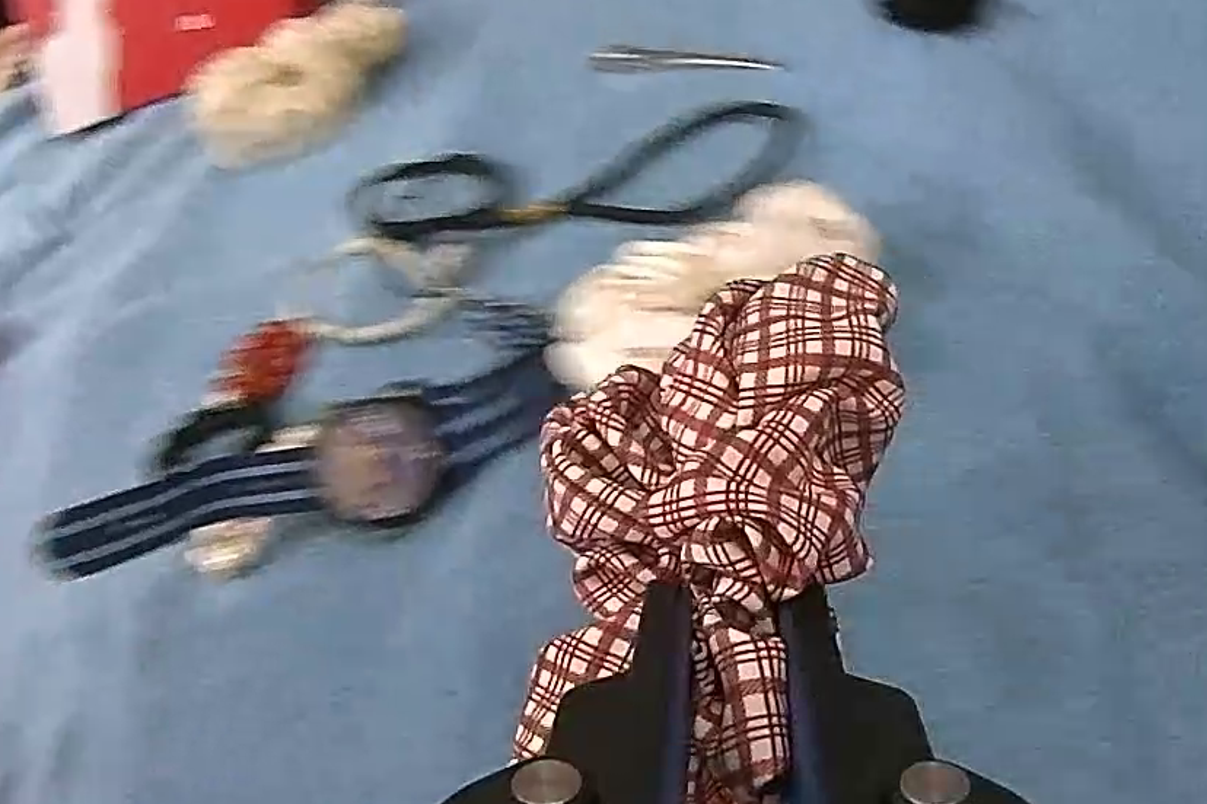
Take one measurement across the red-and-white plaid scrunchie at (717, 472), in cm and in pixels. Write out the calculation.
Real size ≈ 5.0 cm
Edge pixels: (546, 488), (869, 560)
Size in pixels = √((869 − 546)² + (560 − 488)²) = 331 px
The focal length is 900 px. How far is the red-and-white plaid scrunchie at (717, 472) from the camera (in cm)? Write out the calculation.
Distance from the camera = focal length × real size ÷ size in pixels = 900 × 5.0 ÷ 331 = 13.6 cm
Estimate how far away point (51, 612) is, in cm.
25.2
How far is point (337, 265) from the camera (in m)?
0.324
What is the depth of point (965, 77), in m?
0.313
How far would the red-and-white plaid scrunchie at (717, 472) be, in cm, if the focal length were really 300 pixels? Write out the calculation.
Distance from the camera = focal length × real size ÷ size in pixels = 300 × 5.0 ÷ 331 = 4.5 cm
